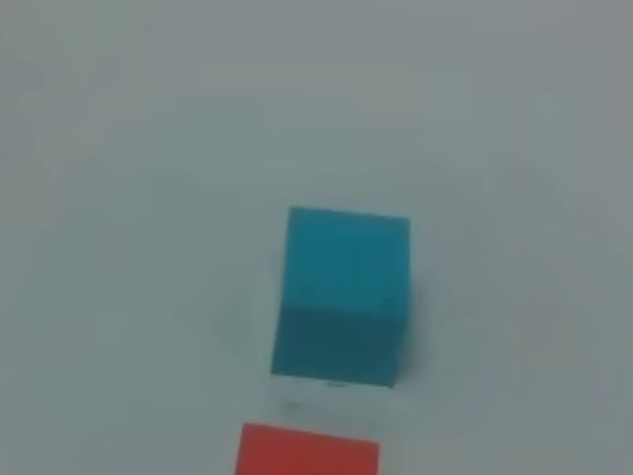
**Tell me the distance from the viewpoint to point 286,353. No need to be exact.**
The camera sees point 286,353 at a depth of 0.42 m.

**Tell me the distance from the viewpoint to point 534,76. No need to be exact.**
The camera sees point 534,76 at a depth of 0.54 m.

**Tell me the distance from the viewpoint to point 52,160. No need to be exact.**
The camera sees point 52,160 at a depth of 0.48 m.

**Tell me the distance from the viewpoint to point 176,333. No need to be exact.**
The camera sees point 176,333 at a depth of 0.43 m.

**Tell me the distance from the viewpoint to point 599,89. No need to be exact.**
The camera sees point 599,89 at a depth of 0.54 m.

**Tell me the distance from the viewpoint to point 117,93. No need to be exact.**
The camera sees point 117,93 at a depth of 0.51 m.

